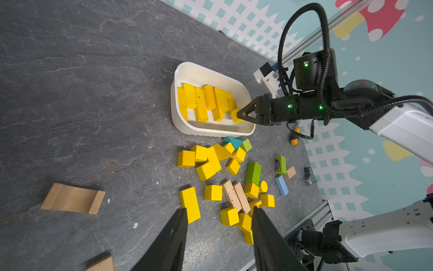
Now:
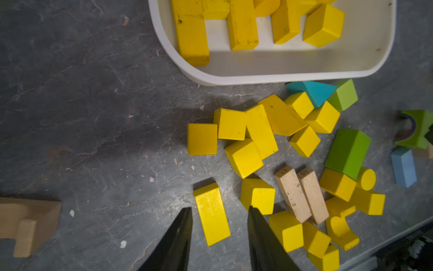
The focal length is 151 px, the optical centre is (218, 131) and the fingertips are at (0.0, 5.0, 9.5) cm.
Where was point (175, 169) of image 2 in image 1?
[170, 177]
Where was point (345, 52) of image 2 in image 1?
[242, 127]
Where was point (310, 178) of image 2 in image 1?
[238, 186]
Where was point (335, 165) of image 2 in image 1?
[248, 179]
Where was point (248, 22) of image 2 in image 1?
[204, 111]
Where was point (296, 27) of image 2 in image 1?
[222, 116]
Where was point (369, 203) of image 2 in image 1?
[267, 199]
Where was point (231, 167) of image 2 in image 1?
[199, 178]
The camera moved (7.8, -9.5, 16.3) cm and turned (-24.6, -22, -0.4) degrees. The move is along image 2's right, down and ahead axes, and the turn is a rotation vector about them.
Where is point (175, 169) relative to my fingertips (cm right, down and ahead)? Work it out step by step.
In image 1: (170, 177)
Lens distortion: small
Without the rotation = (170, 177) rotated by (24.6, 22, 0.4) degrees = (231, 109)
Disparity in y = 109 − 169 = -60 px
Pixels from centre = 109 − 131 = -22 px
Depth = (focal length × move down − pixels from centre × move ahead) / disparity = (151 × (-9.5) − (-22) × 16.3) / (-60) = (-1434.5 − (-358.6)) / (-60) = -1075.9 / (-60) = 17.9 cm
Right of the camera ≈ -5.0 cm
Down from the camera ≈ 4.1 cm
From the fingertips = (right, down, depth) − fingertips = (-5.0, 4.1, 17.9) − (0.0, 5.0, 9.5) = (-5.0, -0.9, 8.4) cm
Between the fingers? no
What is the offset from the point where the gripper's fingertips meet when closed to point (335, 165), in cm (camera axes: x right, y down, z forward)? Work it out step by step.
In image 1: (248, 179)
Lens distortion: small
Without the rotation = (248, 179) rotated by (24.6, 22, 0.4) degrees = (314, 114)
Disparity in y = 114 − 165 = -51 px
Pixels from centre = 114 − 131 = -17 px
Depth = (focal length × move down − pixels from centre × move ahead) / disparity = (151 × (-9.5) − (-17) × 16.3) / (-51) = (-1434.5 − (-277.1)) / (-51) = -1157.4 / (-51) = 22.7 cm
Right of the camera ≈ 17.6 cm
Down from the camera ≈ 4.7 cm
From the fingertips = (right, down, depth) − fingertips = (17.6, 4.7, 22.7) − (0.0, 5.0, 9.5) = (17.6, -0.3, 13.2) cm
Between the fingers? no
